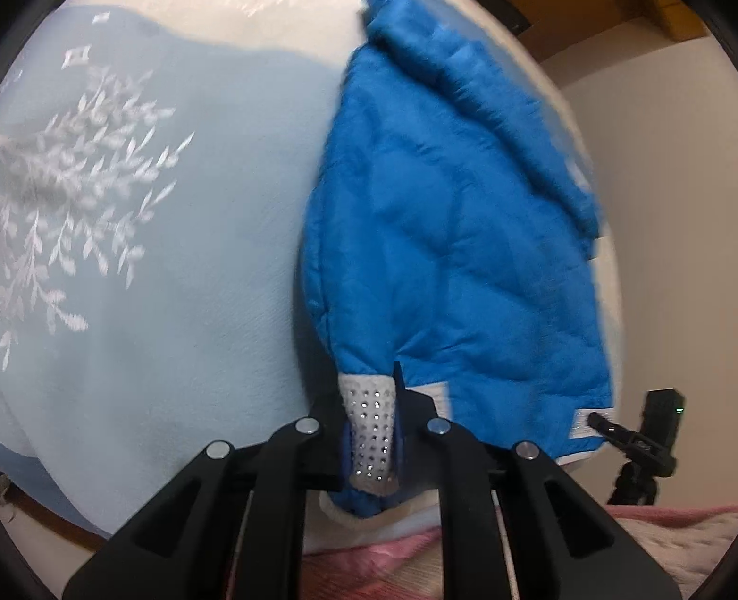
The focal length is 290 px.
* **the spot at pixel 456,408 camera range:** 6.4 inches
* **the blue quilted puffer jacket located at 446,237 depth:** 7.0 inches
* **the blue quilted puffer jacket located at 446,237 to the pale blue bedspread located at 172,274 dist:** 6.3 inches
